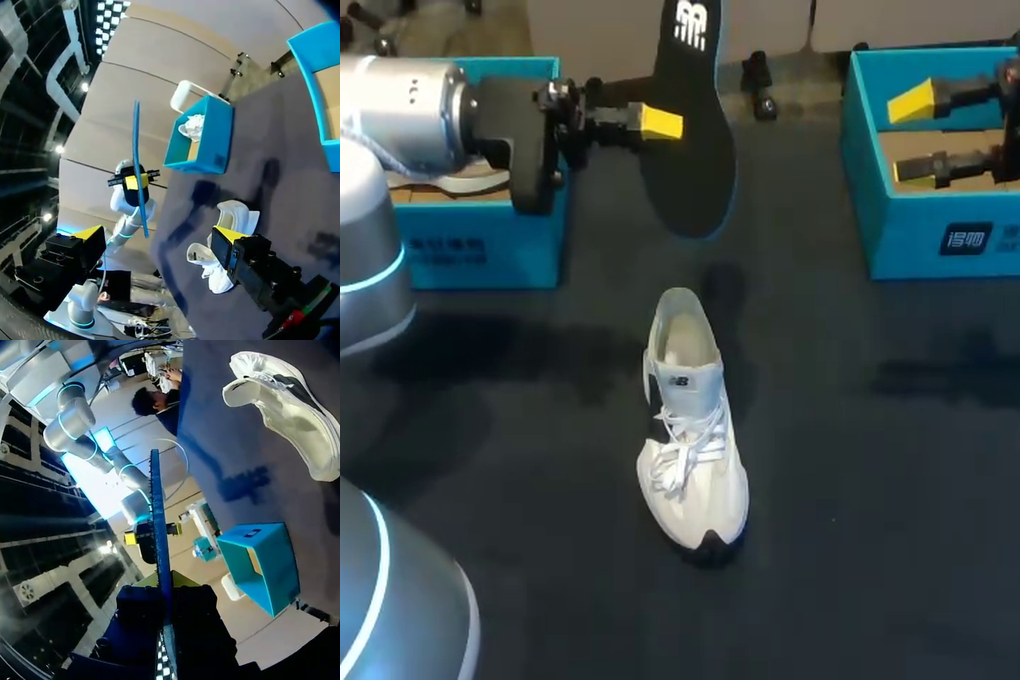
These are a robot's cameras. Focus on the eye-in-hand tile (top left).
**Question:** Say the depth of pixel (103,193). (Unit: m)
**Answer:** It's about 1.763m away.

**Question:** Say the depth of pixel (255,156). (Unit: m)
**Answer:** It's about 0.428m away.

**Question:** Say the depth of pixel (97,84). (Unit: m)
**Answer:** It's about 1.590m away.

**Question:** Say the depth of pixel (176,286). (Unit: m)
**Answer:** It's about 0.564m away.

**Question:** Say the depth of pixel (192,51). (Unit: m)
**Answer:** It's about 1.616m away.

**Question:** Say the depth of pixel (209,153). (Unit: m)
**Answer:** It's about 0.533m away.

